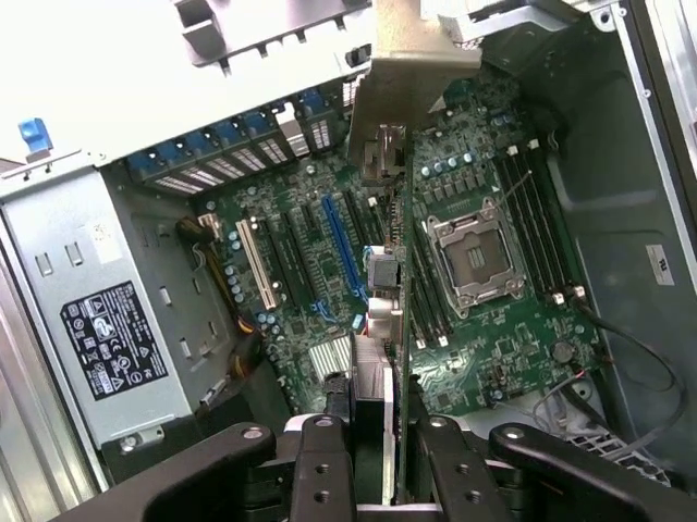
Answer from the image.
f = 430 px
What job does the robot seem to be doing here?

Installing or removing a computer card

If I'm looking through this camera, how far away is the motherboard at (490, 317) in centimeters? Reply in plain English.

40.8 centimeters or so.

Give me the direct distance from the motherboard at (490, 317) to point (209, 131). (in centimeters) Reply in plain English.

Around 29.4 centimeters.

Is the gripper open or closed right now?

Closed on a card

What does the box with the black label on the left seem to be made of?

It seems to be made of silvery sheet metal.

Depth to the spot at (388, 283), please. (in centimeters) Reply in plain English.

Maybe 13.8 centimeters.

